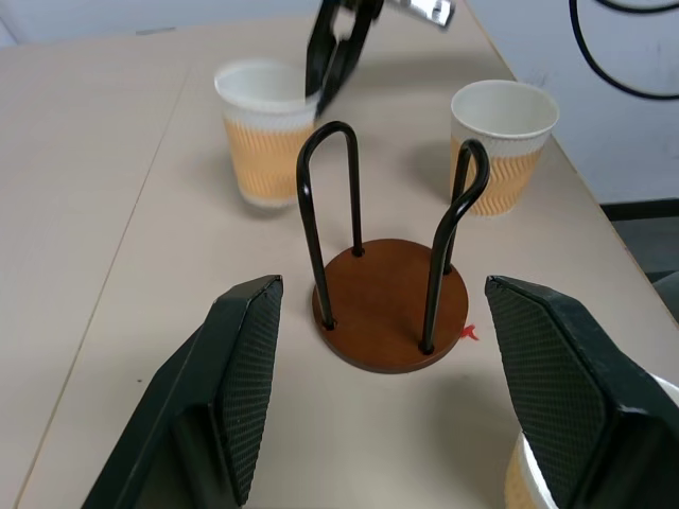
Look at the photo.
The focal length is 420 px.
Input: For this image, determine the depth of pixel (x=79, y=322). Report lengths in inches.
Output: The camera is 12.0in from pixel (x=79, y=322).
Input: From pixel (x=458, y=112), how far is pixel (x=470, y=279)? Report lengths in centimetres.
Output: ~12.4cm
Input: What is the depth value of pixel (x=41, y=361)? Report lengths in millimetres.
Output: The camera is 287mm from pixel (x=41, y=361).
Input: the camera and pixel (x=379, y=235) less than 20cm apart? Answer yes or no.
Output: No
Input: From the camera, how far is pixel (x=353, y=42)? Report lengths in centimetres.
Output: Roughly 26.0cm from the viewpoint.
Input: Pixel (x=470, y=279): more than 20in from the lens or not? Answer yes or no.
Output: No
